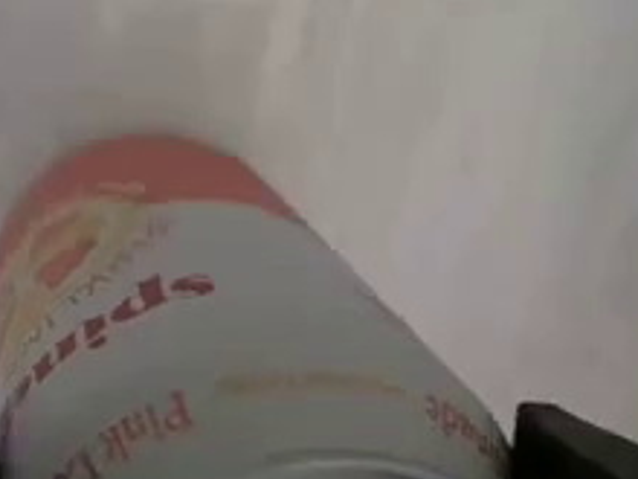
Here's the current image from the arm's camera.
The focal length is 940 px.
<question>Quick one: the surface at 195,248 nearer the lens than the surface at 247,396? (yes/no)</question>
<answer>No.</answer>
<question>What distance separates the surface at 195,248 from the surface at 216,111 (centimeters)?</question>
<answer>It's about 8.0 centimetres.</answer>
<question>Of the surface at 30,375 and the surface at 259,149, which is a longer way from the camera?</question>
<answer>It's the surface at 259,149.</answer>
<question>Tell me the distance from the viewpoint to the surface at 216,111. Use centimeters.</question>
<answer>Around 19.2 centimetres.</answer>
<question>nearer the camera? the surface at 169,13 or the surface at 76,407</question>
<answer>The surface at 76,407.</answer>
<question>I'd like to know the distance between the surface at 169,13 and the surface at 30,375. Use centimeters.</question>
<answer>Approximately 10.0 centimetres.</answer>
